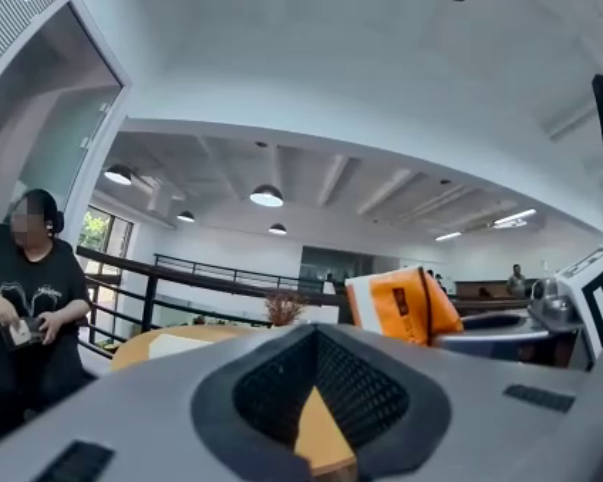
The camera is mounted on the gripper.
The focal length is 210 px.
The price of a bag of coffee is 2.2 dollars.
> From the camera, how far is the small plant at (280, 307) (metres)? Round it. Tell me briefly.
About 0.9 metres from the camera.
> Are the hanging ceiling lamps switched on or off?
At least some of the hanging lamps are switched on.
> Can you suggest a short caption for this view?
Bright indoor space with hanging lamps
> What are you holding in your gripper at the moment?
I don't appear to be holding anything.
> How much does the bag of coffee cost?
The bag of coffee costs 2.2 dollars.
